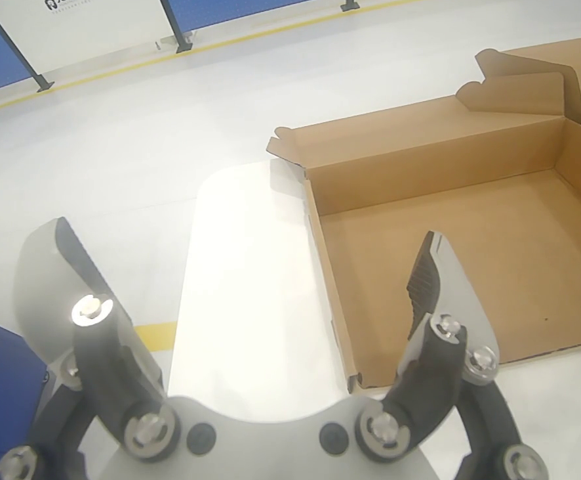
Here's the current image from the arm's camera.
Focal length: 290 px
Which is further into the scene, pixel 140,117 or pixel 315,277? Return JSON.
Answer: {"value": "pixel 140,117"}
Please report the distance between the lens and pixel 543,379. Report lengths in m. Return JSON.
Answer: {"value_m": 0.28}
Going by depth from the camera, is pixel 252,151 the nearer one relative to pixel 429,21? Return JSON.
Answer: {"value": true}
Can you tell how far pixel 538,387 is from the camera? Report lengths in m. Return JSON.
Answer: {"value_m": 0.27}
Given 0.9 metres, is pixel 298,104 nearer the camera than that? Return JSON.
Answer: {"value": false}
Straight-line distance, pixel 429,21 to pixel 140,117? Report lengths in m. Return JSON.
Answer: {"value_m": 2.12}
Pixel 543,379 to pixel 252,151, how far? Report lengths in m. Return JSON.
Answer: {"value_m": 1.42}
